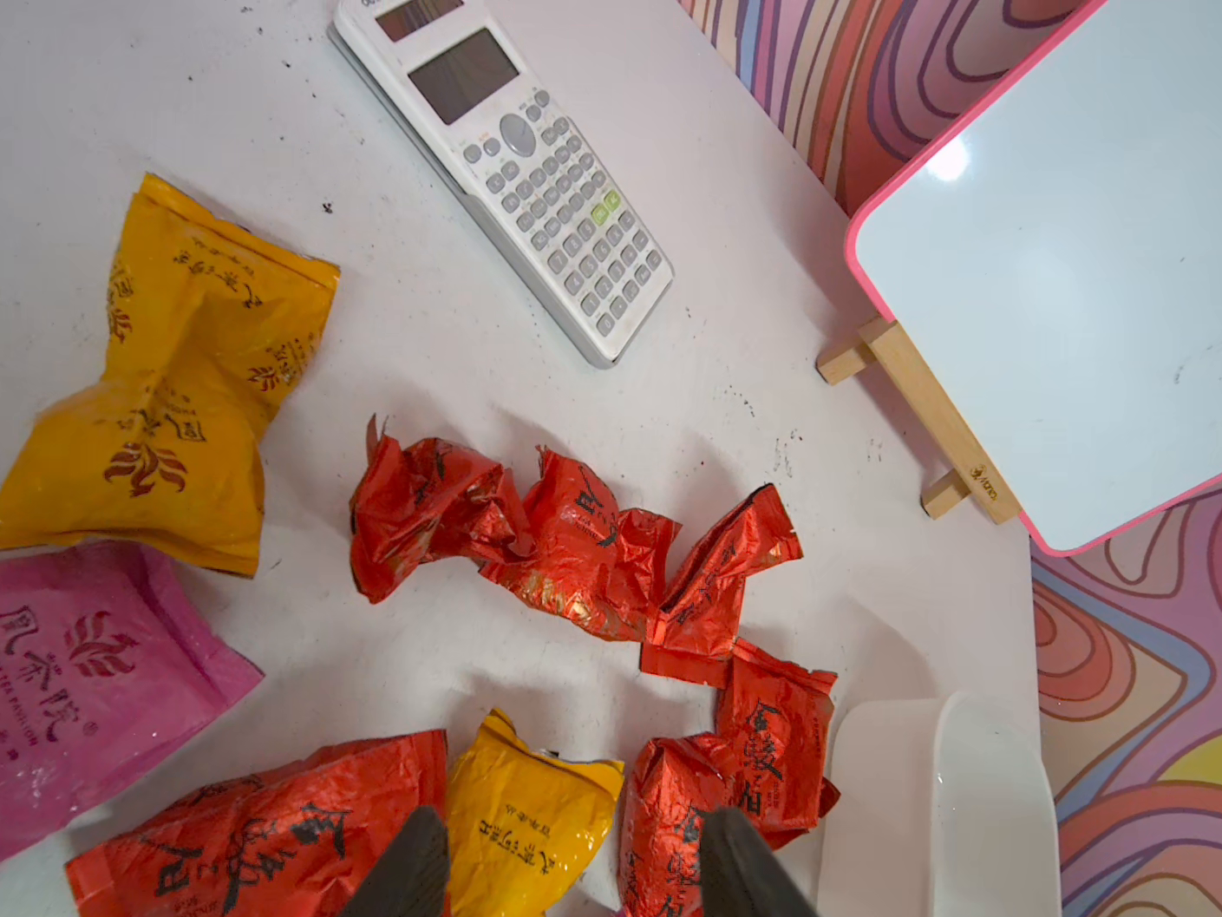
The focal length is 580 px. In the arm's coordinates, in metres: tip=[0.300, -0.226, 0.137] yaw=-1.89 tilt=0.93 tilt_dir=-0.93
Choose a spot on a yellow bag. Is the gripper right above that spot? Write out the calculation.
Yellow bag: pixel (520, 837)
Going straight down, the gripper lands at: (381, 772)
Offset right in the picture ≈ 0.046 m
Offset up in the picture ≈ -0.023 m
Picture right, in the arm's axes = (cos(yaw), sin(yaw)) = (cos(-1.89), sin(-1.89)) = (-0.314, -0.949)
Picture up, in the arm's axes = (-sin(yaw), cos(yaw)) = (0.949, -0.314)
Move = offset right × picture right + offset up × picture up = 0.046 × (-0.314, -0.949) + (-0.023) × (0.949, -0.314) = (-0.036, -0.036) m
New position = tip + move = (0.300, -0.226) + (-0.036, -0.036) = (0.264, -0.262) m
Length of the move = √((-0.036)² + (-0.036)²) = 0.051 m
Lined up (within 0.02 m)? 0.051 ≥ 0.02, so no
